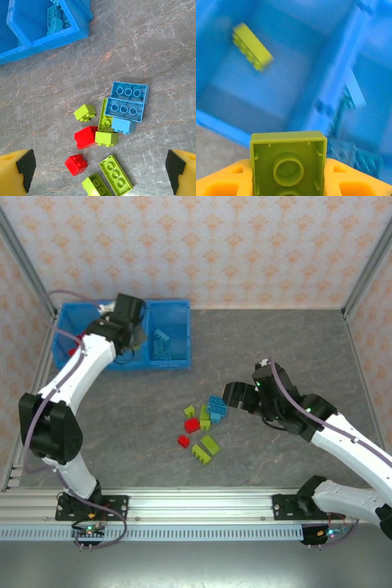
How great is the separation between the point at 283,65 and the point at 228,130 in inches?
5.44

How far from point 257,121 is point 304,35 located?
0.530 ft

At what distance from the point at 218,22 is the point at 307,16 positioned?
155 mm

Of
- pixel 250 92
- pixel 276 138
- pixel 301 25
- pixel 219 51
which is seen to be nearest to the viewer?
pixel 276 138

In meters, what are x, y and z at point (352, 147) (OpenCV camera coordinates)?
(0.081, 0.069, 0.283)

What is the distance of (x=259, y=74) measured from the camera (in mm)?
303

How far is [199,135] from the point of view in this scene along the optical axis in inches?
10.54

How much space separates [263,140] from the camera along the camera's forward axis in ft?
0.258

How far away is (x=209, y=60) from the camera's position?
24.2 cm

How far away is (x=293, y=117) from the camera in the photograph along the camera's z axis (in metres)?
0.288

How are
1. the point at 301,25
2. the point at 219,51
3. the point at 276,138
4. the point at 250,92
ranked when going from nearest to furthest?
the point at 276,138
the point at 219,51
the point at 250,92
the point at 301,25

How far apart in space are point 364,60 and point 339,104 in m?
0.106

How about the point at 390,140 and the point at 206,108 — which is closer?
the point at 206,108

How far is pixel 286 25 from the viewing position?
331mm

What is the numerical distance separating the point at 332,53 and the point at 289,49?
10.7 centimetres

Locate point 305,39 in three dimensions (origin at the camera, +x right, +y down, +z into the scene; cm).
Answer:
(1.9, -9.8, 33.4)

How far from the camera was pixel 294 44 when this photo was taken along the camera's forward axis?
12.88 inches

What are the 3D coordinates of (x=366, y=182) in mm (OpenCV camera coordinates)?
(26, 30, 72)

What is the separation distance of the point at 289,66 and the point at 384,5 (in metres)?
0.151

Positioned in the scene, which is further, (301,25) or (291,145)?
(301,25)

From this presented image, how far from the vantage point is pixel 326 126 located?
0.638ft

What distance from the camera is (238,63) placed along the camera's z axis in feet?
0.980
